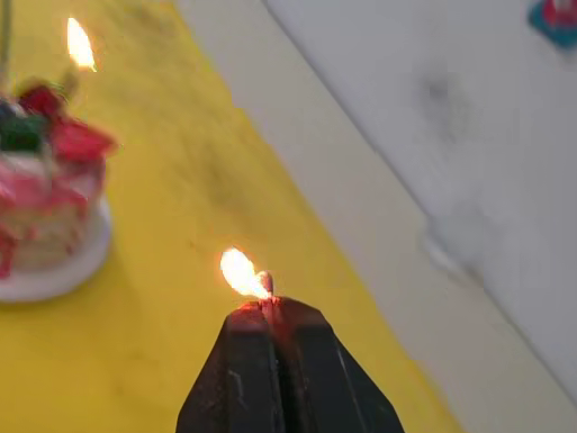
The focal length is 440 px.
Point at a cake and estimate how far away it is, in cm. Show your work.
Position in the image: (18, 186)
Edge pixels: (14, 103), (36, 269)
Span in pixels = √((36 − 14)² + (269 − 103)²) = 167 px
True span ≈ 8.6 cm
Depth = focal length × true span ÷ span in pixels = 440 × 8.6 ÷ 167 = 22.7 cm
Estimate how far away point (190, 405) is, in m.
0.07
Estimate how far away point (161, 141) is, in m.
0.39
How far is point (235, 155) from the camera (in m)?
0.44
